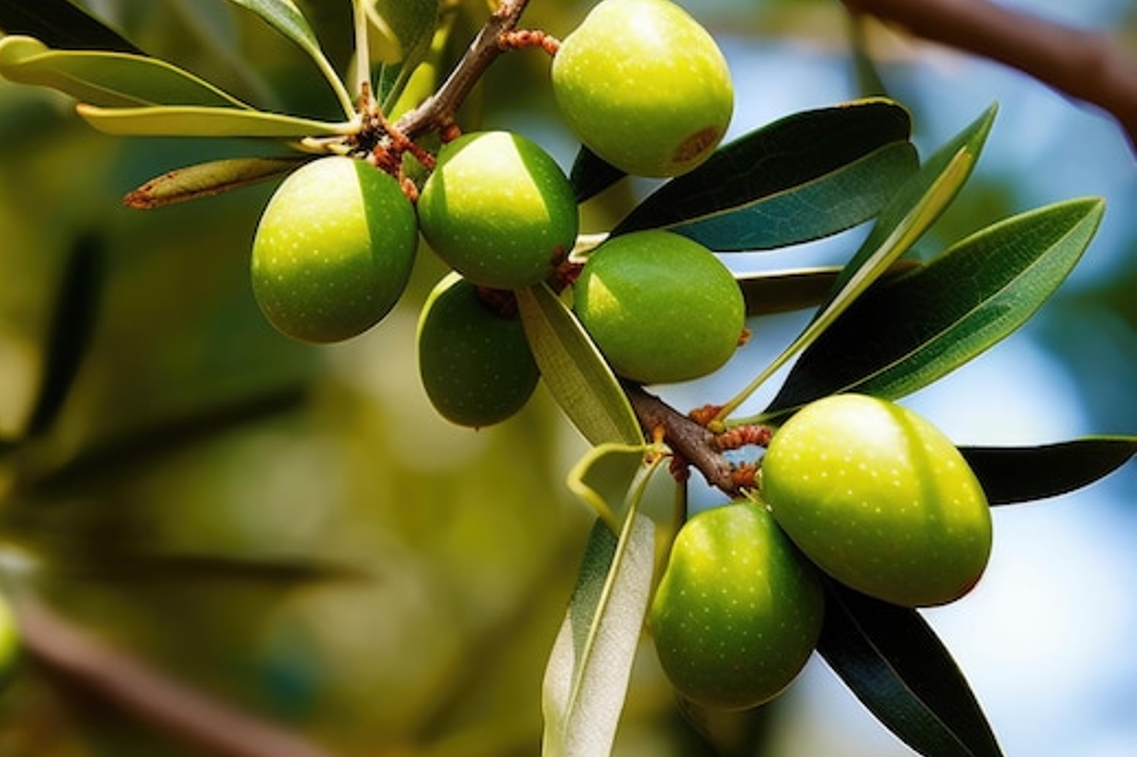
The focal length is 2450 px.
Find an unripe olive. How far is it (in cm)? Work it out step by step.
Position in the image: (879, 499)
Edges: (782, 426), (980, 575)
Apparent size = sqrt((980 - 782)^2 + (575 - 426)^2) = 248 px
Real size ≈ 2.4 cm
Distance = focal length * real size / apparent size = 2450 * 2.4 / 248 = 23.7 cm
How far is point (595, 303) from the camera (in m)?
0.244
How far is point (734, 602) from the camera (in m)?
0.237
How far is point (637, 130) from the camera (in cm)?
24.0
